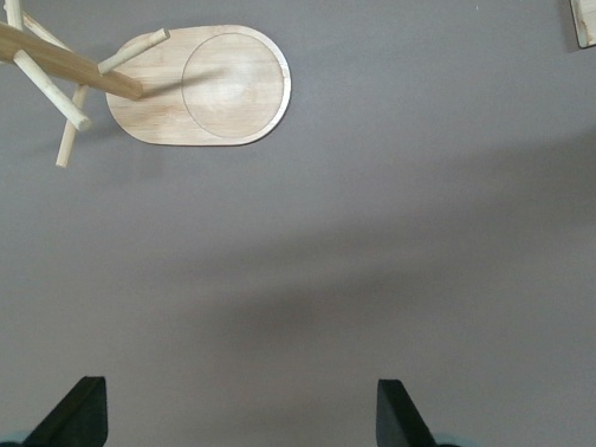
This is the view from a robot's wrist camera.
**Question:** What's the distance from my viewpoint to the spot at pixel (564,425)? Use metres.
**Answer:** 0.594m

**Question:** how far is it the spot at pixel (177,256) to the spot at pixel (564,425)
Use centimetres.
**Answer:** 52.7cm

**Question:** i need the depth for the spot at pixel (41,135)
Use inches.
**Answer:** 21.1in

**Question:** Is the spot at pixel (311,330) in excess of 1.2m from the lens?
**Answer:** No

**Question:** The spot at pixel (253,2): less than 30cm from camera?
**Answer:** No

